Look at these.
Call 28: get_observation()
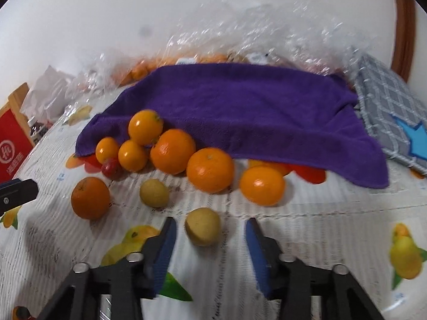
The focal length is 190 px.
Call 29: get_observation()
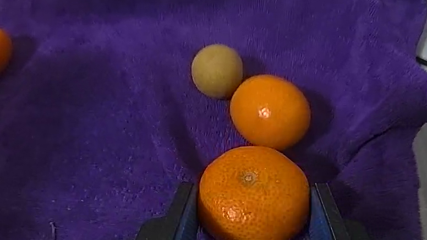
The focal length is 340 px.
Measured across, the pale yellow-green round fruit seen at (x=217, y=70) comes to 26 mm.
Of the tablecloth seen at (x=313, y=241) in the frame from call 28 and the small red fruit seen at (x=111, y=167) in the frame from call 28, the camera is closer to the tablecloth.
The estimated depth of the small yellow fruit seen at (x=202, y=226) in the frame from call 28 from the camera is 121 mm.
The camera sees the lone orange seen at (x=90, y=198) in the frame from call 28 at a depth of 134 mm.
